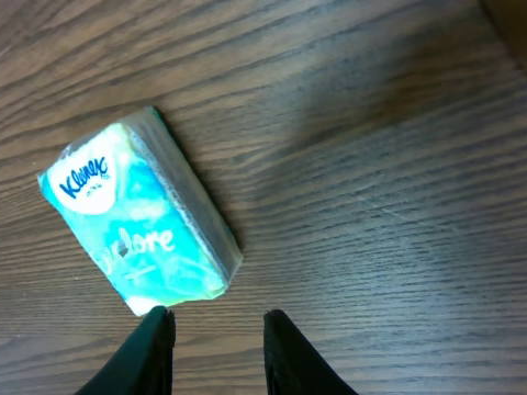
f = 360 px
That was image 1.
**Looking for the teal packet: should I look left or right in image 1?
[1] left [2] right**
1

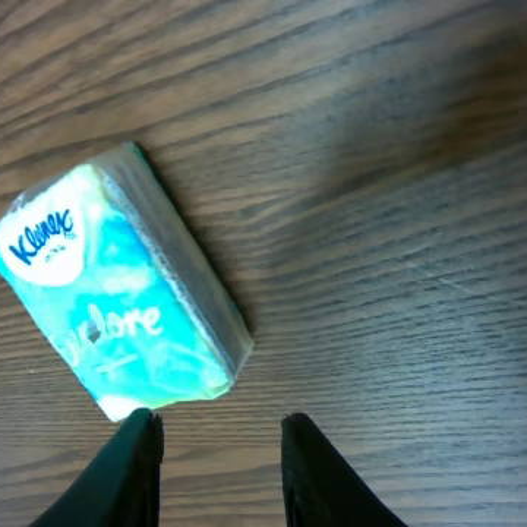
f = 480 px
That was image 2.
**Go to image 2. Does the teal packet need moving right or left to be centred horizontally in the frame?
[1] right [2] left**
1

